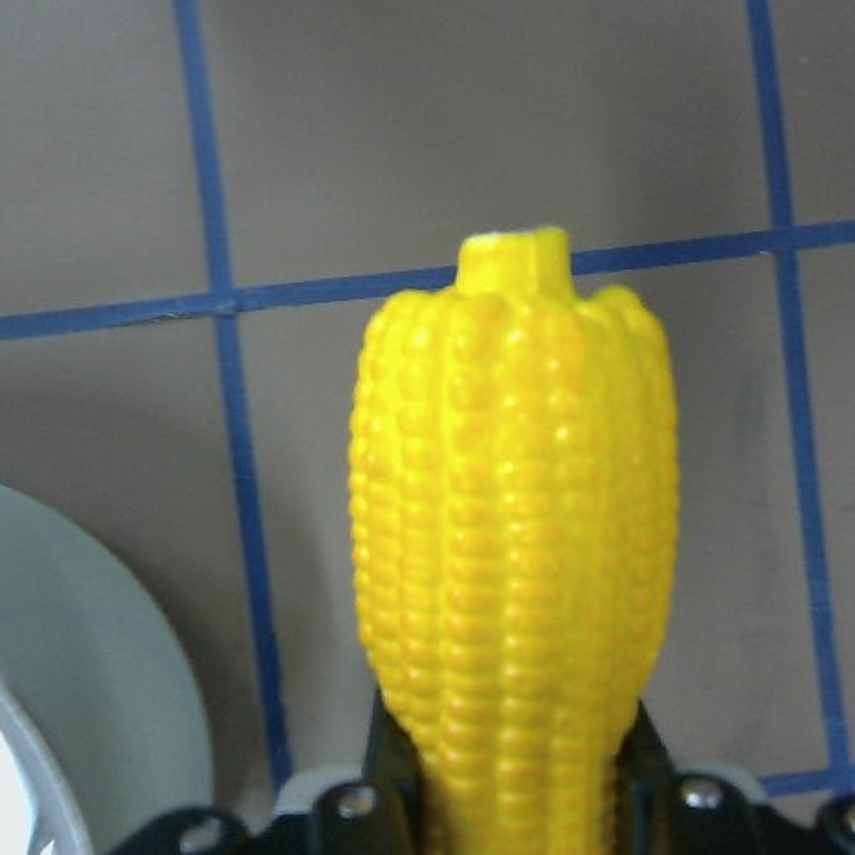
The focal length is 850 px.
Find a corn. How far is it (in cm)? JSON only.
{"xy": [516, 413], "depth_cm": 11.1}
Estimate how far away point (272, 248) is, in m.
0.359
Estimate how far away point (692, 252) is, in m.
0.363
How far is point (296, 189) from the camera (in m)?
0.358
